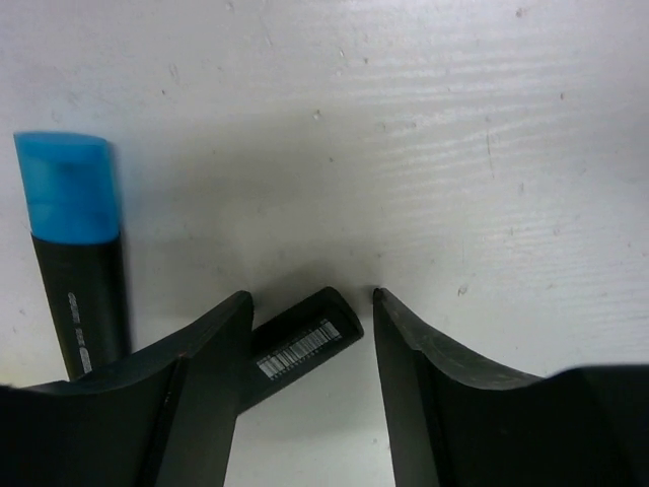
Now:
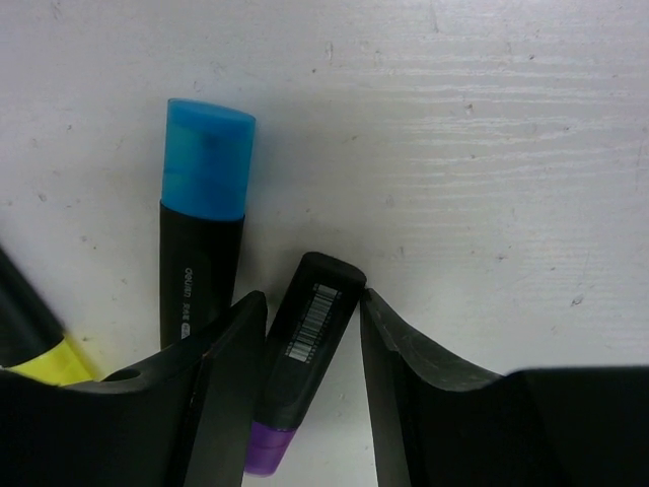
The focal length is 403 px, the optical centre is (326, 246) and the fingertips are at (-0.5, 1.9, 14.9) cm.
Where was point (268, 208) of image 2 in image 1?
[146, 226]
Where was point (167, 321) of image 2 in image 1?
[67, 347]
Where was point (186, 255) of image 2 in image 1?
[66, 281]
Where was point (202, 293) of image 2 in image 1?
[91, 317]
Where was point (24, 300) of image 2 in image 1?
out of view
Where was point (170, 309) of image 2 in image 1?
[66, 336]
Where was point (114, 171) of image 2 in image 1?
out of view
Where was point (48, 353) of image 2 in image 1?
out of view
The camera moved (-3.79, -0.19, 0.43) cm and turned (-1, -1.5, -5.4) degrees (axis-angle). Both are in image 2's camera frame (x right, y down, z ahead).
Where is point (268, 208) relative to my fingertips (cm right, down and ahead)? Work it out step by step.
Match in image 1: (146, 226)
Lens distortion: small
Without the rotation = (146, 226) rotated by (1, 1.5, 5.4) degrees = (161, 203)
Disparity in x = 161 − 268 = -107 px
Pixels from centre = 161 − 326 = -165 px
Depth = (focal length × move right − pixels from centre × move ahead) / disparity = (403 × (-3.79) − (-165) × 0.43) / (-107) = (-1527.37 − (-70.95)) / (-107) = -1456.42 / (-107) = 13.6 cm
Right of the camera = (x − centre x) × depth / focal length = (268 − 326) × 13.6 / 403 = -2.0 cm
Down from the camera = (y − centre y) × depth / focal length = (208 − 246) × 13.6 / 403 = -1.3 cm
Offset = (right, down, depth) − fingertips = (-2.0, -1.3, 13.6) − (-0.5, 1.9, 14.9) = (-1.5, -3.2, -1.3) cm
If I closed now, would that point be between the fingertips? no
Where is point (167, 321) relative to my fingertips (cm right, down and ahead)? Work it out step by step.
Match in image 1: (67, 347)
Lens distortion: small
Without the rotation = (67, 347) rotated by (1, 1.5, 5.4) degrees = (75, 314)
Disparity in x = 75 − 167 = -92 px
Pixels from centre = 75 − 326 = -251 px
Depth = (focal length × move right − pixels from centre × move ahead) / disparity = (403 × (-3.79) − (-251) × 0.43) / (-92) = (-1527.37 − (-107.93)) / (-92) = -1419.44 / (-92) = 15.4 cm
Right of the camera = (x − centre x) × depth / focal length = (167 − 326) × 15.4 / 403 = -6.1 cm
Down from the camera = (y − centre y) × depth / focal length = (321 − 246) × 15.4 / 403 = 2.9 cm
Offset = (right, down, depth) − fingertips = (-6.1, 2.9, 15.4) − (-0.5, 1.9, 14.9) = (-5.6, 1.0, 0.5) cm
If I closed now, would that point be between the fingertips? no
